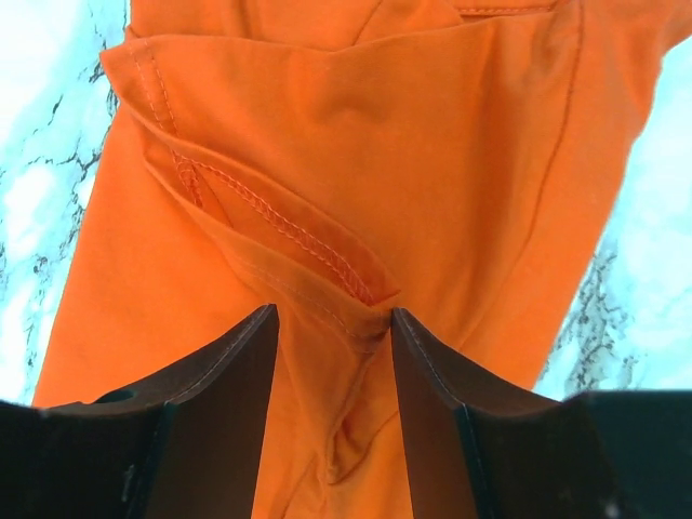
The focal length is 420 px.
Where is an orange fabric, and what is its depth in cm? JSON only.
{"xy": [340, 162], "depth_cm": 16.9}
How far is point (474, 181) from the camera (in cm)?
17.0
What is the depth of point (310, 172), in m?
0.165
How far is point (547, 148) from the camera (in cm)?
15.5
